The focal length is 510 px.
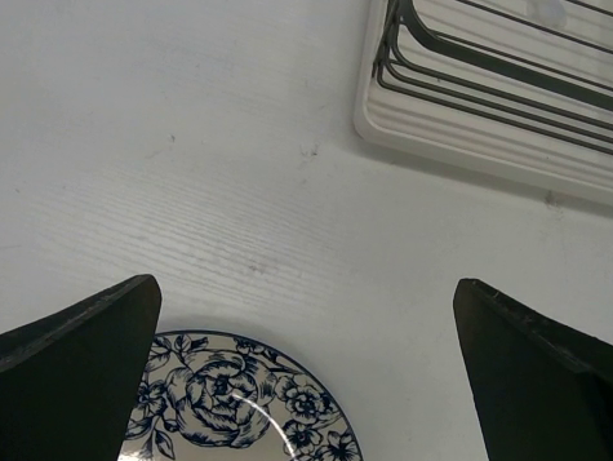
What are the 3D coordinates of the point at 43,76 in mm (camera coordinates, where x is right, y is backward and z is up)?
(-167, -323, 97)

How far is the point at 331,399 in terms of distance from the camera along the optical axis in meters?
0.31

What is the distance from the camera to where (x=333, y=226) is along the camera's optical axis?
1.135 feet

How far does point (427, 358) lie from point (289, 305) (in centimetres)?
10.3

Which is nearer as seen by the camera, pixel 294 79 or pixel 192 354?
pixel 192 354

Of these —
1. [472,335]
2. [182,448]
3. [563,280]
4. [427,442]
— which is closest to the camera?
[472,335]

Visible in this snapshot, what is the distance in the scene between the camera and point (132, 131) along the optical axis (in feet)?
1.08

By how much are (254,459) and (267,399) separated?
0.04 meters

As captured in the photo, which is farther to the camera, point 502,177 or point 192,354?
point 502,177

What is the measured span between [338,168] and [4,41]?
0.23 metres

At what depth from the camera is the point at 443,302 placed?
0.35 m

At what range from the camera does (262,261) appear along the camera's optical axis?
33.3cm

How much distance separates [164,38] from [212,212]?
123mm

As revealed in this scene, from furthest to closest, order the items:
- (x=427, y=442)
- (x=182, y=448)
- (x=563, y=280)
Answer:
(x=563, y=280)
(x=427, y=442)
(x=182, y=448)

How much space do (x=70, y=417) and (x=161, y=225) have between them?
236 mm

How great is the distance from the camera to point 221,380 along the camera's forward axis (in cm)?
31.0

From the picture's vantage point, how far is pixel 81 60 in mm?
329

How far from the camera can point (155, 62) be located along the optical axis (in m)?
0.34

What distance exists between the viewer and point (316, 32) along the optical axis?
14.30 inches

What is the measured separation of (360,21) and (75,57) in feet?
0.65

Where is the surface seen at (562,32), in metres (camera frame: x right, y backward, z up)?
(0.200, -0.384, 0.155)

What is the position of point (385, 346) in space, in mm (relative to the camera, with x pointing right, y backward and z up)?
(54, -341, -79)
